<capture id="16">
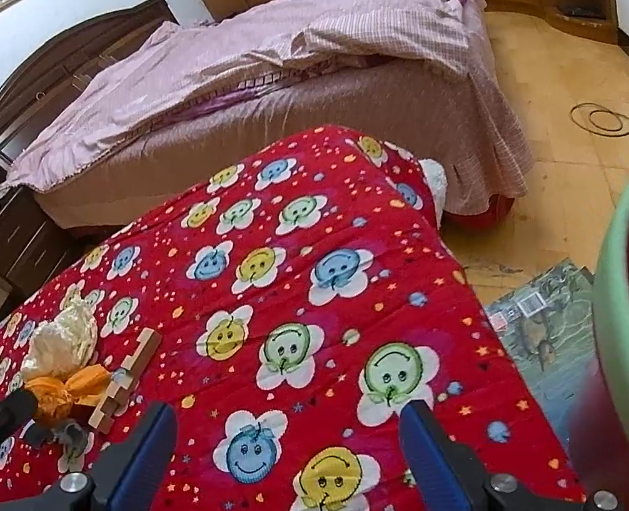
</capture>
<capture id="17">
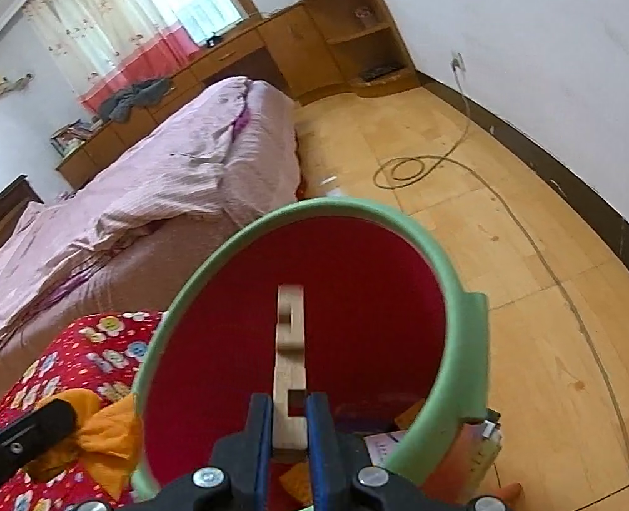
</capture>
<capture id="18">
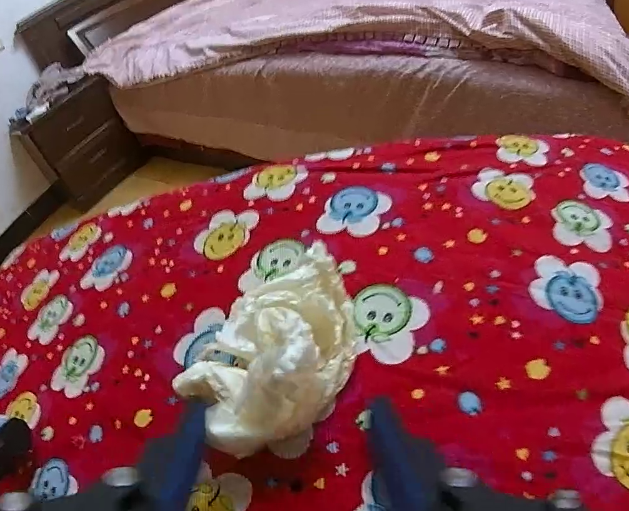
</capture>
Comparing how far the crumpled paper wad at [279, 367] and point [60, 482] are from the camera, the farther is point [60, 482].
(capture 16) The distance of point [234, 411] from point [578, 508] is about 156 millimetres.
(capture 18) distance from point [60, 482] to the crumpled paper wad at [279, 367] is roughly 132 millimetres
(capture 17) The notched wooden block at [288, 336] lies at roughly 136 millimetres from the camera.
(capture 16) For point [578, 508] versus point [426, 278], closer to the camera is point [578, 508].
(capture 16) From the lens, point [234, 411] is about 175 millimetres away.
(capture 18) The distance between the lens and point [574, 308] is 135 millimetres.
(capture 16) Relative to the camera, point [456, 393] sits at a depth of 139 millimetres.
